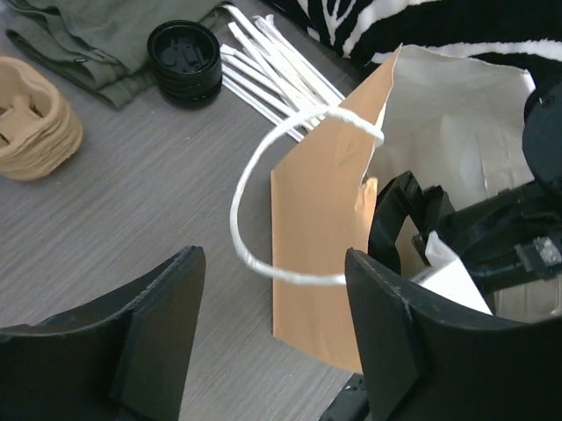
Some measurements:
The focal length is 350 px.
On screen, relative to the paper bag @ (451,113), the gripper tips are lower.
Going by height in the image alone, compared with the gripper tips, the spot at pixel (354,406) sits lower.
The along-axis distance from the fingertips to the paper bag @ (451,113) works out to 0.17 metres.
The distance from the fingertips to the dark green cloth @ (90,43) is 0.45 metres.
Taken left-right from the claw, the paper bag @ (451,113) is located 0.15 metres to the right.
